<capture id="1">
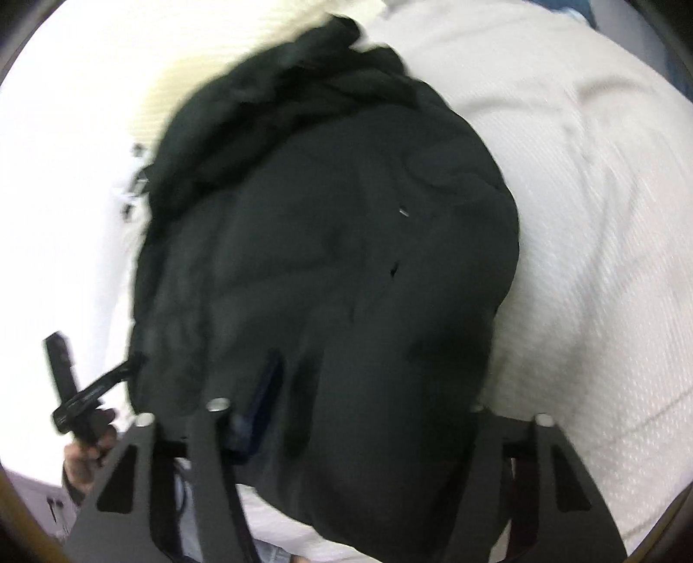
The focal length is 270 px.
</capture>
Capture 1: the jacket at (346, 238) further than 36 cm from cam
no
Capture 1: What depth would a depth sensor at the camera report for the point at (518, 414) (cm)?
roughly 10.7 cm
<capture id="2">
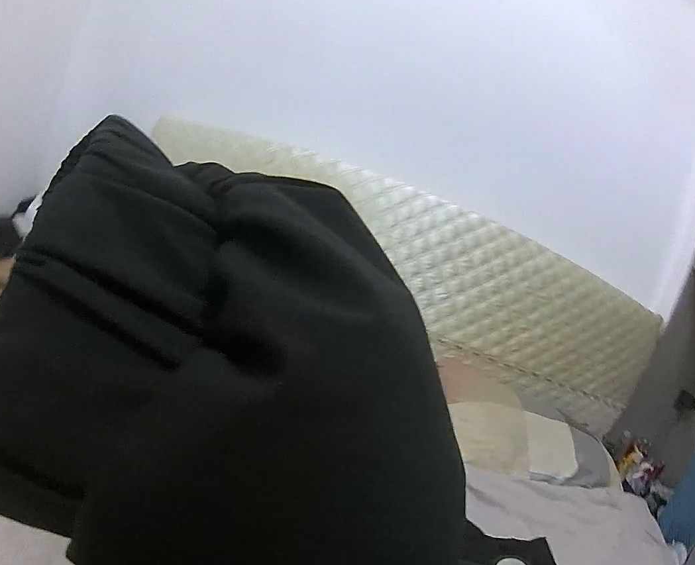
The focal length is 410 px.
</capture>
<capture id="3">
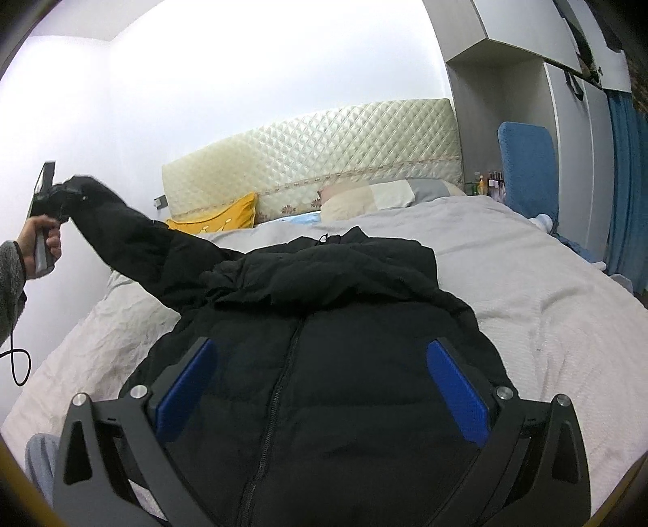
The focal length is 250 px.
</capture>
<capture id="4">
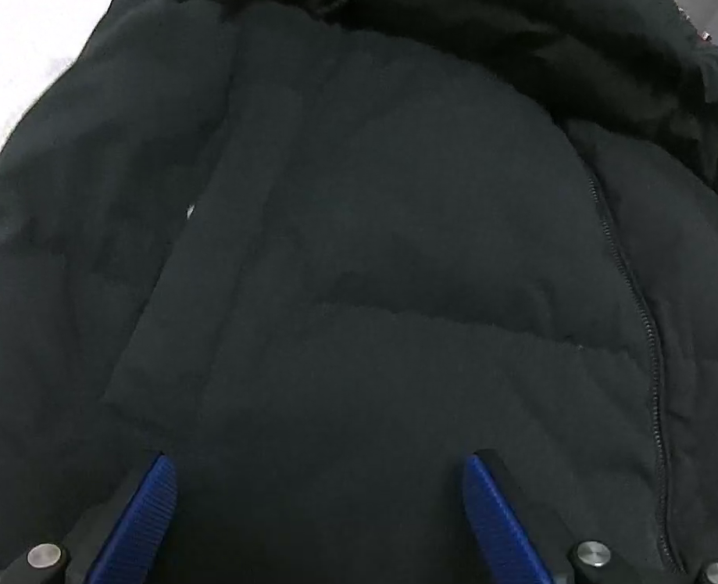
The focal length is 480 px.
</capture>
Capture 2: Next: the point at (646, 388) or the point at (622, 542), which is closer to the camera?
the point at (622, 542)
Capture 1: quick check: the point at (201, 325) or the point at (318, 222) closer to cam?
the point at (318, 222)
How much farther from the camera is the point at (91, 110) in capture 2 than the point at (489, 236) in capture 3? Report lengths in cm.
51.3 cm
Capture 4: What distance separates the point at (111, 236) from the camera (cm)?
roughly 14.3 cm
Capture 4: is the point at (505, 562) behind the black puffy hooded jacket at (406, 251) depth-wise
no
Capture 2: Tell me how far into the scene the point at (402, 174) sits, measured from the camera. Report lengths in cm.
roughly 110.8 cm
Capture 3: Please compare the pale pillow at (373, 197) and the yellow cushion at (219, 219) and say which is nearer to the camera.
the pale pillow
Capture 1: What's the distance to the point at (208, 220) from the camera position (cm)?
roughly 29.6 cm
